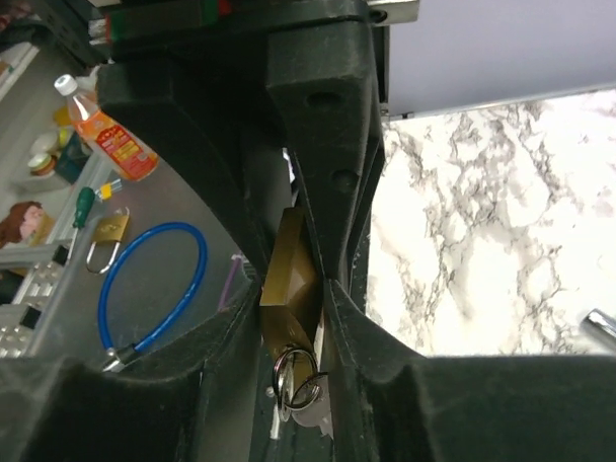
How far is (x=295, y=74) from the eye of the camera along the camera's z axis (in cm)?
8.2

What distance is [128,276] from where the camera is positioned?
629 millimetres

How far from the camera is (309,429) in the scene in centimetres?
42.4

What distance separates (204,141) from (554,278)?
0.447m

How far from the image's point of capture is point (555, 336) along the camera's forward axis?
15.67 inches

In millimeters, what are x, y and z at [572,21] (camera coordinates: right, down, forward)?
(353, -279, 527)

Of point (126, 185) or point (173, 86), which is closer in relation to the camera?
point (173, 86)

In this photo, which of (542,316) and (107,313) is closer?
(542,316)

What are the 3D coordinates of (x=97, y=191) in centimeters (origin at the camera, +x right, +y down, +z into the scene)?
(-41.3, -7.6, 77.8)

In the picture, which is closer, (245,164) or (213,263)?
(245,164)

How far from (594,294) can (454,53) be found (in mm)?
381

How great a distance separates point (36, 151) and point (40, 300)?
1949 millimetres

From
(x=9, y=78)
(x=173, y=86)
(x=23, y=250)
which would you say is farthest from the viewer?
(x=9, y=78)

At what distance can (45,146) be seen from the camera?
2210 mm

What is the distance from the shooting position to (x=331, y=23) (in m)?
0.081

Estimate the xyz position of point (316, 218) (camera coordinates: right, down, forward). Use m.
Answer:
(0.003, -0.004, 0.127)

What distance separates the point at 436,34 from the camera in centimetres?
56.6

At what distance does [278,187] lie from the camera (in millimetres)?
160

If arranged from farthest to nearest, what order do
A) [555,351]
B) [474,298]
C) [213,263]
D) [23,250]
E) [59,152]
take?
[59,152] → [23,250] → [213,263] → [474,298] → [555,351]

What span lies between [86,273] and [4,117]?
78.37 inches

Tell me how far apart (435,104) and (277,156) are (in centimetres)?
57.5

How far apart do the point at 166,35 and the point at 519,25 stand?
602 millimetres

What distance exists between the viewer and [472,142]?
56.7 centimetres
